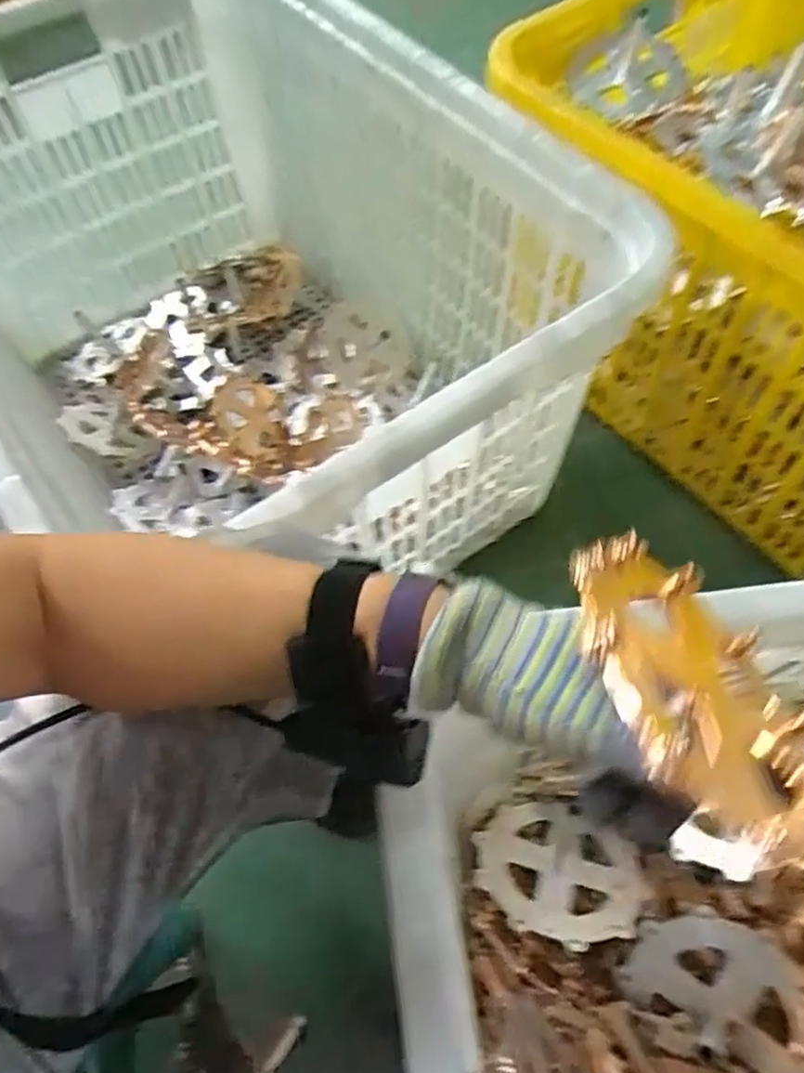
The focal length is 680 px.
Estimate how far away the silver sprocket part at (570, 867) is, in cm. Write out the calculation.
Endpoints: (472, 876), (643, 876)
True span ≈ 14.0 cm
Span in pixels = 643 − 472 = 171 px
Depth = focal length × true span ÷ span in pixels = 680 × 14.0 ÷ 171 = 55.7 cm
